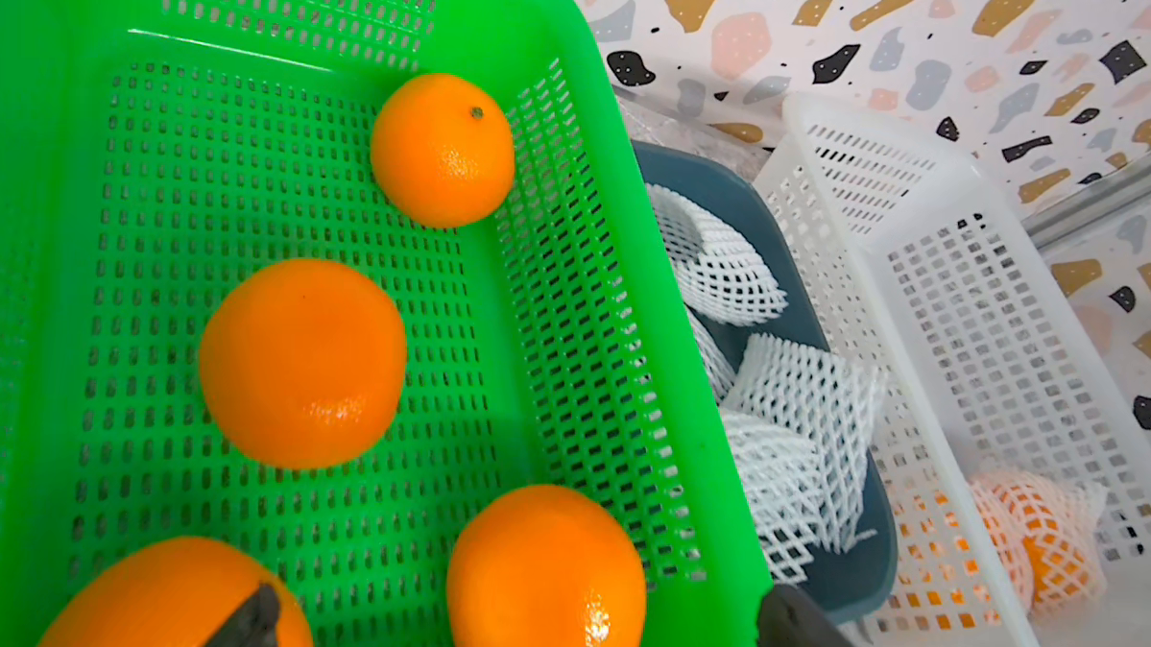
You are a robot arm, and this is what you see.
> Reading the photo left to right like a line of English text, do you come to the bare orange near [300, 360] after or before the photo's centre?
before
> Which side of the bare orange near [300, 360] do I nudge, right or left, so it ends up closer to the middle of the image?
left
